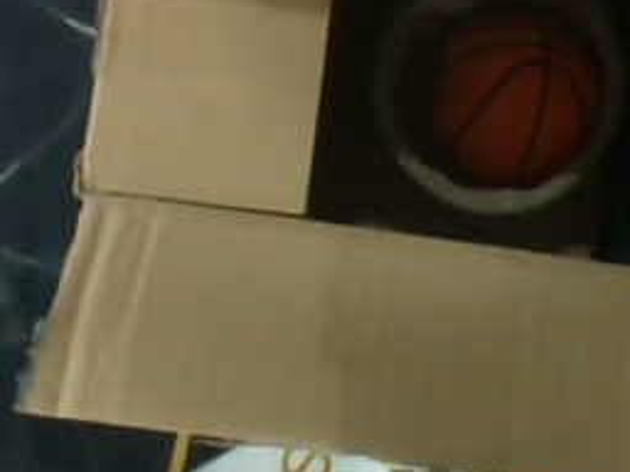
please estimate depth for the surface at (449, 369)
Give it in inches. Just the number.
11
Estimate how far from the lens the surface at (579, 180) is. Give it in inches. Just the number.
14
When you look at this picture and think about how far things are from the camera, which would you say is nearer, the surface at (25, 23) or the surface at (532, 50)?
surface at (532, 50)
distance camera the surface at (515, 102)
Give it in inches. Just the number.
14
